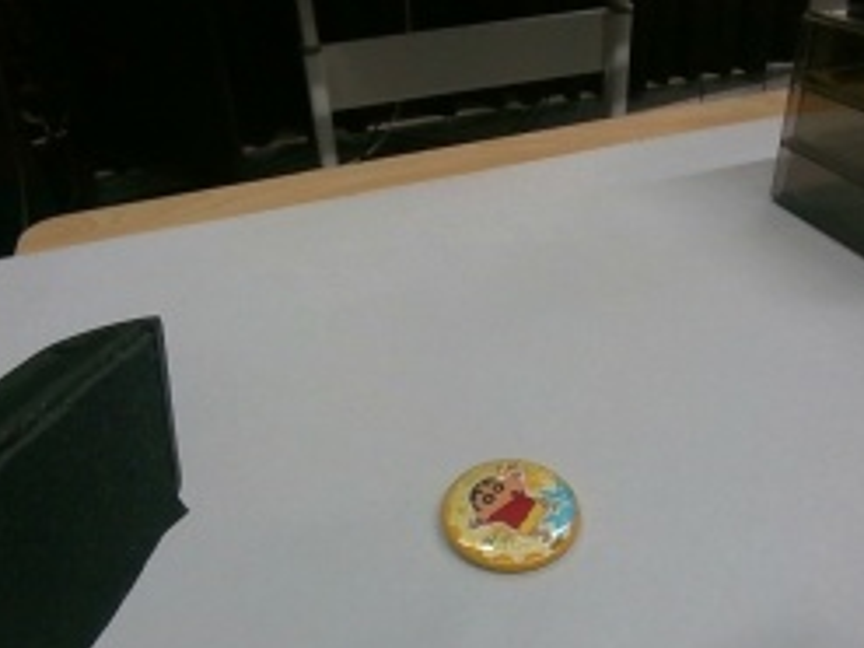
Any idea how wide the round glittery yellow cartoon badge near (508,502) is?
4.3 cm
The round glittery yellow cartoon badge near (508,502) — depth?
24.5 cm
